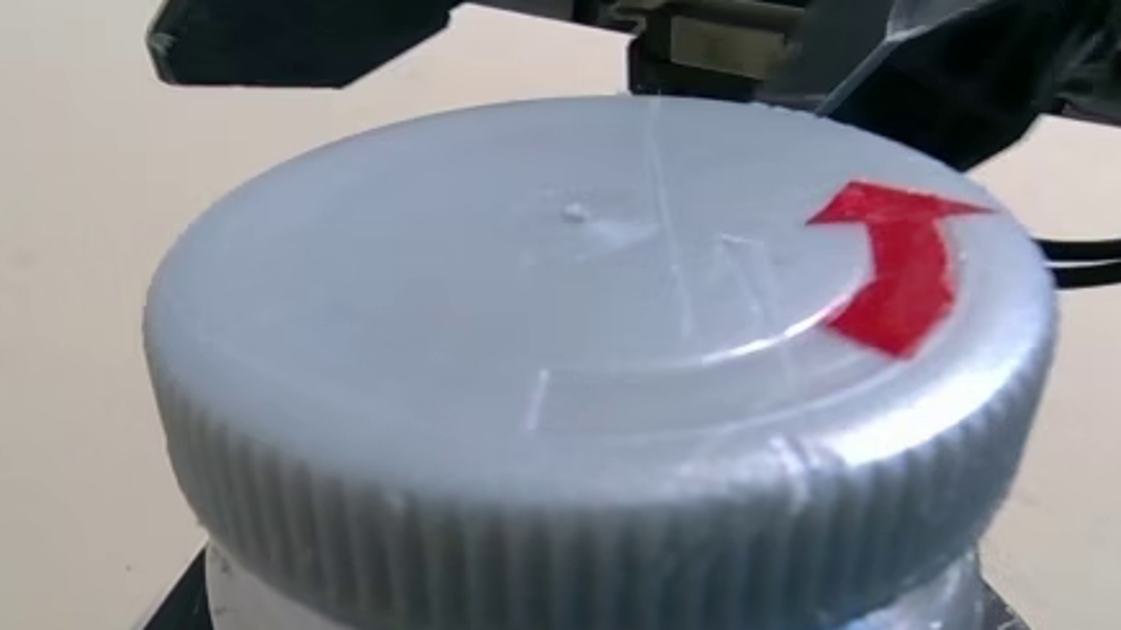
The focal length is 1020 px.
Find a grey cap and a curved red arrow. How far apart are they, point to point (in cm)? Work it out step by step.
Grey cap: pixel (554, 384), depth: about 5.8 cm
Curved red arrow: pixel (906, 299), depth: about 6.4 cm
Difference in the image plane: about 2.3 cm
Depth difference = 6.4 - 5.8 = 0.6 cm
Distance = sqrt(difference in the image plane^2 + depth difference^2) = sqrt(2.3^2 + 0.6^2) = 2.4 cm
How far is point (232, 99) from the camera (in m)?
0.512
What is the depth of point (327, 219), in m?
0.075
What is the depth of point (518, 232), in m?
0.073
